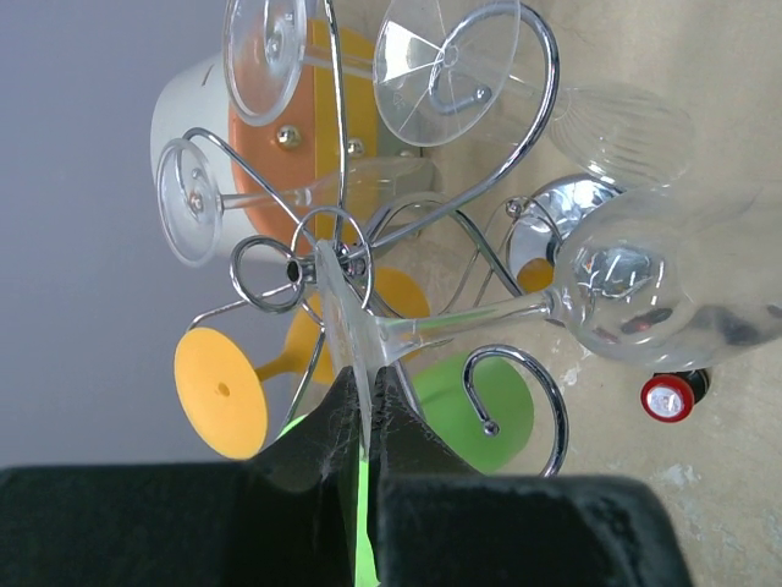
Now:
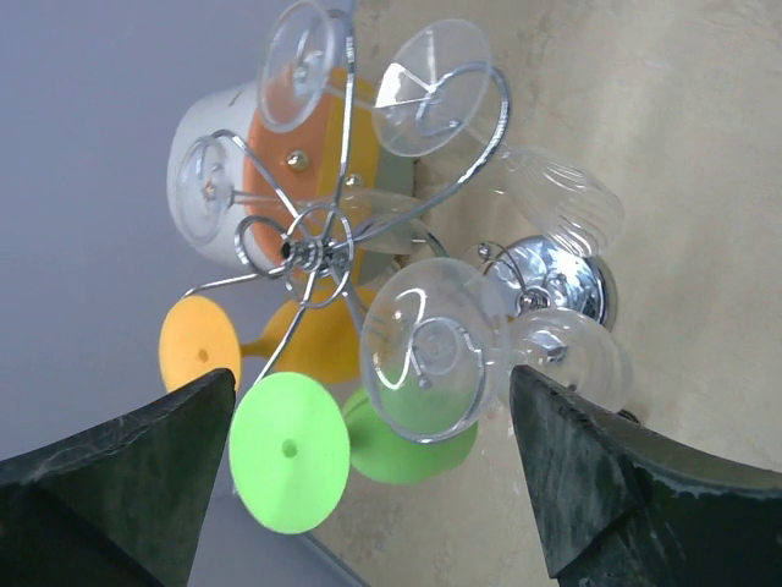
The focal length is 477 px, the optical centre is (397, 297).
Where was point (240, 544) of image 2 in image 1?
hidden
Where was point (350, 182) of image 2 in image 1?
[350, 151]
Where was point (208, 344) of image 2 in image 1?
[226, 377]
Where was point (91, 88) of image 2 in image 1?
[50, 88]
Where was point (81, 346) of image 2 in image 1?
[105, 362]
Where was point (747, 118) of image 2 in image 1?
out of view
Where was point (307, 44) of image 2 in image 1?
[273, 7]
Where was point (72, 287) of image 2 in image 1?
[82, 305]
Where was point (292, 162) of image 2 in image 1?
[283, 139]
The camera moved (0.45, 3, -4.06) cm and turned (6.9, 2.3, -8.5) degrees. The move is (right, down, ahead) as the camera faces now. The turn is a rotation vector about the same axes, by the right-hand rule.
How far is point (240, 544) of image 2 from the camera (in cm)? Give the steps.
In image 1: hidden, so can't triangulate
Estimated depth ≈ 70.9 cm
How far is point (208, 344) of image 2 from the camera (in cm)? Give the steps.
In image 1: (226, 377)
Lens distortion: small
With the camera's turn undone = (226, 377) rotated by (-6.9, -2.3, 8.5) degrees = (185, 410)
Disparity in y = 410 - 344 = 66 px
Pixels from centre = 410 - 297 = 113 px
Depth = (focal length × move down - pixels from centre × move ahead) / disparity = (477 × 3 - 113 × (-4.06)) / 66 = (1431 - (-458.78)) / 66 = 1889.78 / 66 = 28.6 cm
